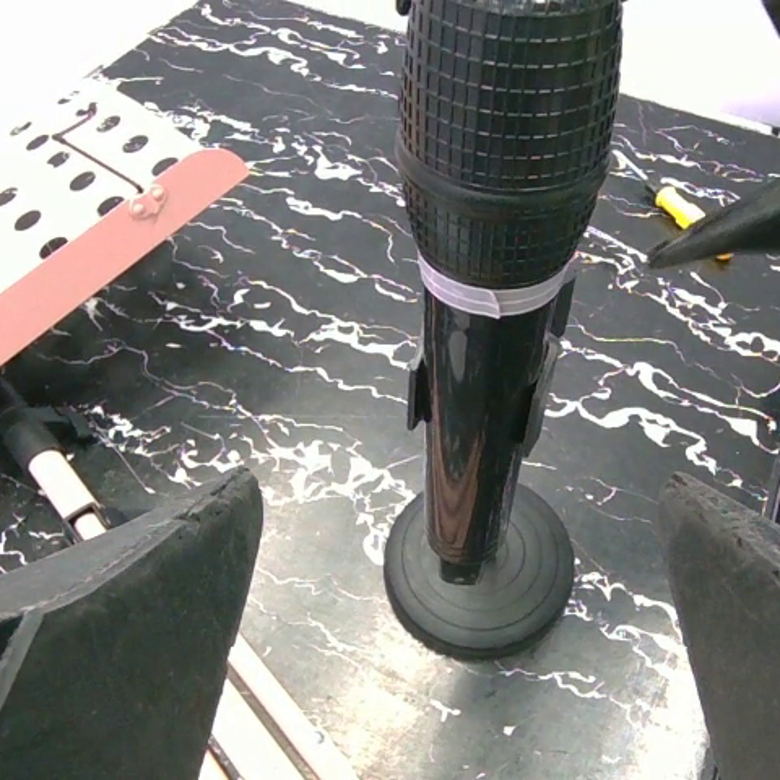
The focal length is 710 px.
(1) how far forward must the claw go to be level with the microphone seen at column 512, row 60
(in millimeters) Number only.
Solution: 37
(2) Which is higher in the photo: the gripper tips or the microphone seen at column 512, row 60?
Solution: the microphone seen at column 512, row 60
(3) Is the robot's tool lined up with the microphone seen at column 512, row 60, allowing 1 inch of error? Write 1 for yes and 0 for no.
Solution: 0
